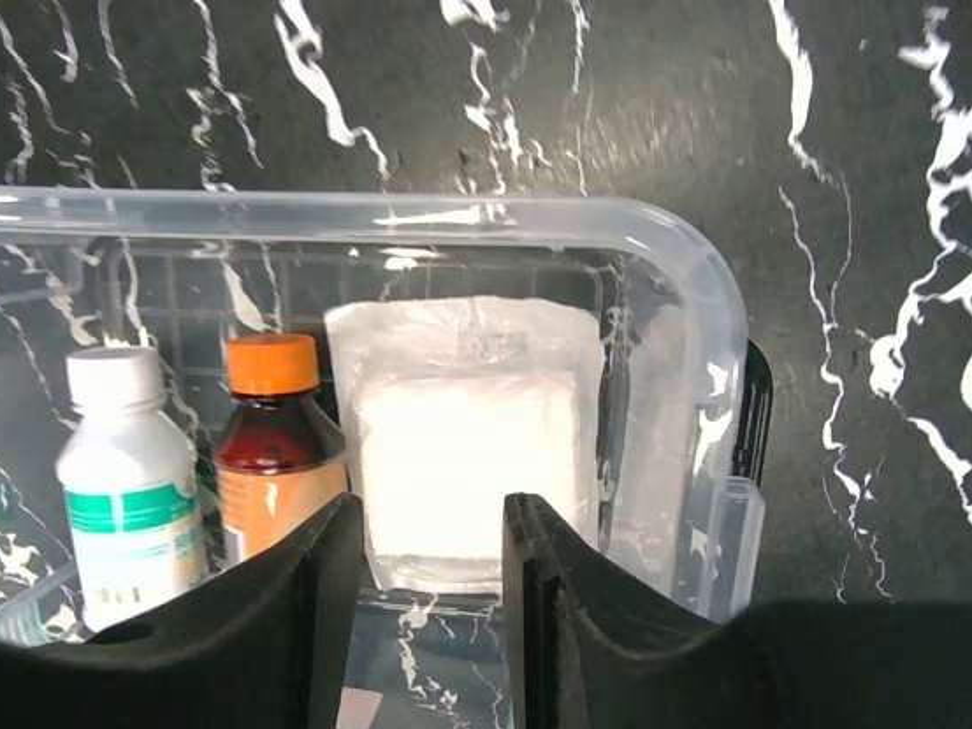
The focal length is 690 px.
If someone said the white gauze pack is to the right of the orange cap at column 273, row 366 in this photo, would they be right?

Yes

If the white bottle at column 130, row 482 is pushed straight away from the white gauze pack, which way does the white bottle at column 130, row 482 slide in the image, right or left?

Left

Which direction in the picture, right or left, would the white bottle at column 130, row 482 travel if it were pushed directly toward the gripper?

Right

